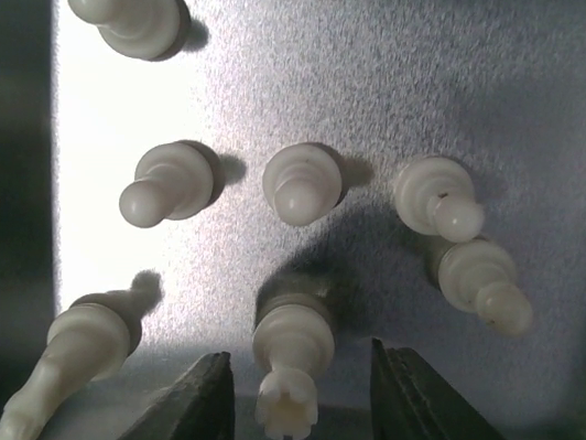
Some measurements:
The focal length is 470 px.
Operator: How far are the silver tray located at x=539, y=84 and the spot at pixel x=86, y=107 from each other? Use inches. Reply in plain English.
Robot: They're about 3.7 inches apart.
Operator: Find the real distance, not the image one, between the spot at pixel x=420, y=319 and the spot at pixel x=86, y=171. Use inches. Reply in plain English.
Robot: ~3.2 inches
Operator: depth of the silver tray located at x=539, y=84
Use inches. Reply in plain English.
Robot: 3.7 inches.
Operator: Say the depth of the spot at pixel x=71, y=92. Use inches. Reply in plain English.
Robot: Looks like 3.9 inches.
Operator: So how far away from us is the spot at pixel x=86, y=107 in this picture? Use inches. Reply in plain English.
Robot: Depth: 3.9 inches.
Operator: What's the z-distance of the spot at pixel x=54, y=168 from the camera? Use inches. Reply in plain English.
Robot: Somewhere near 4.0 inches.
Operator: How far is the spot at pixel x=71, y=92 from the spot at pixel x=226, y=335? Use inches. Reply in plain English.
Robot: Somewhere around 2.5 inches.
